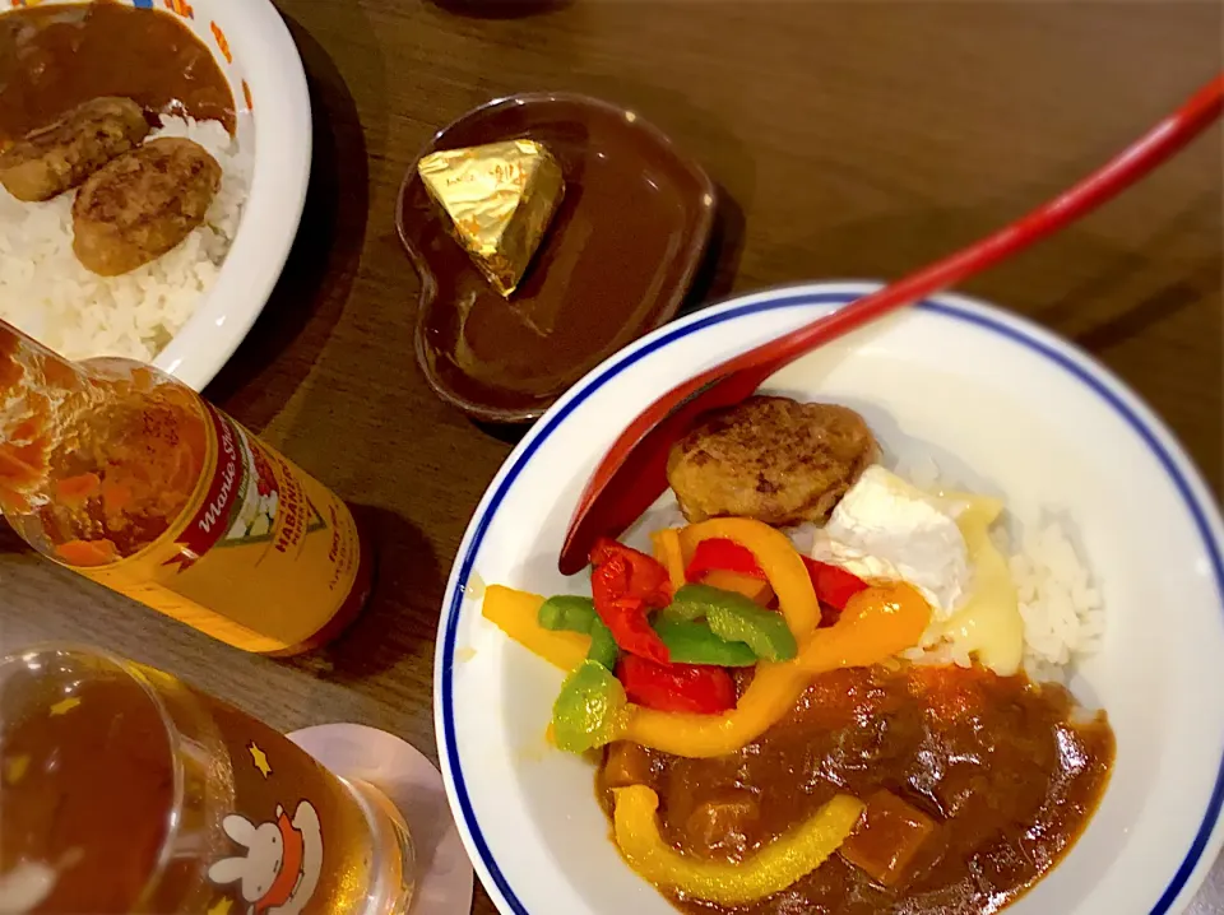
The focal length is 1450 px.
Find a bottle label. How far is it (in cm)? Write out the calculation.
Location: (249, 551)
Endpoints: (78, 569), (361, 553)
Size in the image = √((361 − 78)² + (569 − 553)²) = 283 px
Real size ≈ 6.9 cm
Distance = focal length × real size / size in the image = 1450 × 6.9 / 283 = 35.4 cm
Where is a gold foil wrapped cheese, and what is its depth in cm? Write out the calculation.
Location: (496, 203)
Endpoints: (473, 147), (525, 272)
Size in the image = √((525 − 473)² + (272 − 147)²) = 135 px
Real size ≈ 3.8 cm
Distance = focal length × real size / size in the image = 1450 × 3.8 / 135 = 40.8 cm
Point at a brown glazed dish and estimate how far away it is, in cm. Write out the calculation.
Location: (573, 266)
Endpoints: (440, 396), (659, 131)
Size in the image = √((659 − 440)² + (396 − 131)²) = 344 px
Real size ≈ 9.6 cm
Distance = focal length × real size / size in the image = 1450 × 9.6 / 344 = 40.5 cm
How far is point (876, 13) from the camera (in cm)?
24.4
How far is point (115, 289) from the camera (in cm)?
46.4
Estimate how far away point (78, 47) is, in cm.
49.8
